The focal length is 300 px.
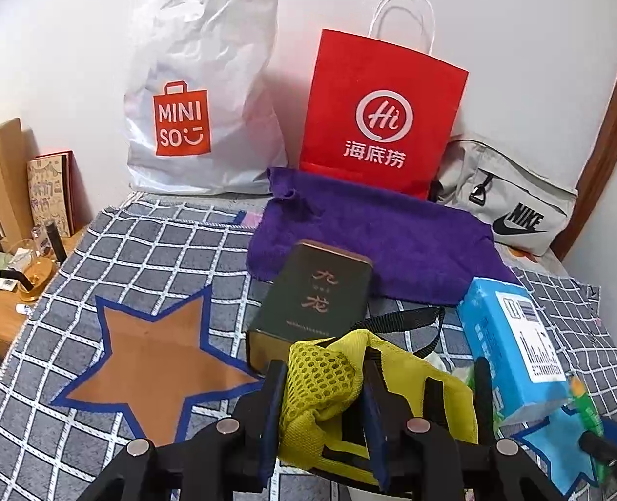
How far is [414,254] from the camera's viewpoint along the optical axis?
40.1 cm

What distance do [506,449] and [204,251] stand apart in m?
0.34

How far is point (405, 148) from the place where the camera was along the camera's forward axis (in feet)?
1.44

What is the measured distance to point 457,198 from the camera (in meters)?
0.49

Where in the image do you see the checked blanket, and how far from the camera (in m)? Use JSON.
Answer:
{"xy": [140, 271], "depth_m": 0.302}

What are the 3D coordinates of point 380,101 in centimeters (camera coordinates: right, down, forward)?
(10.2, -22.5, 39.8)

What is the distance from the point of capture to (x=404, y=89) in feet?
1.25

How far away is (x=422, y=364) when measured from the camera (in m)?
0.14

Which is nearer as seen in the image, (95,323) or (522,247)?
(95,323)

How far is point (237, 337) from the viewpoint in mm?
257

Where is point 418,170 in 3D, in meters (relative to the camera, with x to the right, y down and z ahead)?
(0.177, -0.136, 0.461)

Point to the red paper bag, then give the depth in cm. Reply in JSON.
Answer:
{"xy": [380, 110], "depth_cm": 40.7}

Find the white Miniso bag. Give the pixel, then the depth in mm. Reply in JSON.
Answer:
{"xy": [199, 100], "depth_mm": 321}

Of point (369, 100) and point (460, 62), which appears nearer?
point (369, 100)

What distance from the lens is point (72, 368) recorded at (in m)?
0.19

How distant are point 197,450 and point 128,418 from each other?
0.576 ft

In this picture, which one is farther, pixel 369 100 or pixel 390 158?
pixel 390 158

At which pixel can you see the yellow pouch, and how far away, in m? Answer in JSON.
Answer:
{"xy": [321, 385], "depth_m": 0.095}

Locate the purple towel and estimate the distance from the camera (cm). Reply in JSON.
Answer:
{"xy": [375, 242], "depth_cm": 40.2}

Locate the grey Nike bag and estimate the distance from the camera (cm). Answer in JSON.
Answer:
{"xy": [506, 197], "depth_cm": 45.3}

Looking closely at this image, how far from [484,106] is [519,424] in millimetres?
569

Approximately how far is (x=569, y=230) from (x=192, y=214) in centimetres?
89.2

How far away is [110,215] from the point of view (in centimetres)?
35.2
